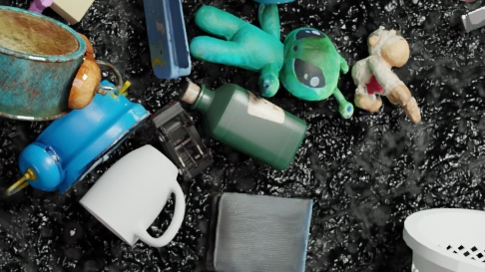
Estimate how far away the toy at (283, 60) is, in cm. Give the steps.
Opposite edges: (194, 18), (354, 107)
Physical size ≈ 19.4 cm
Apparent size = sqrt((354 - 194)^2 + (107 - 18)^2) = 183 px
Focal length ≈ 920 px
Distance = focal length * physical size / apparent size = 920 * 19.4 / 183 = 97.5 cm
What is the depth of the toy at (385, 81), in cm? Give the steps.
Opposite edges: (396, 29), (412, 121)
Physical size ≈ 10.3 cm
Apparent size = sqrt((412 - 396)^2 + (121 - 29)^2) = 93 px
Distance = focal length * physical size / apparent size = 920 * 10.3 / 93 = 101.9 cm
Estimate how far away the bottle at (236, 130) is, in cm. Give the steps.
Opposite edges: (184, 91), (299, 148)
Physical size ≈ 13.6 cm
Apparent size = sqrt((299 - 184)^2 + (148 - 91)^2) = 128 px
Distance = focal length * physical size / apparent size = 920 * 13.6 / 128 = 97.8 cm
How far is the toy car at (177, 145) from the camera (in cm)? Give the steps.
Opposite edges: (163, 107), (200, 173)
Physical size ≈ 8.0 cm
Apparent size = sqrt((200 - 163)^2 + (173 - 107)^2) = 76 px
Distance = focal length * physical size / apparent size = 920 * 8.0 / 76 = 96.8 cm
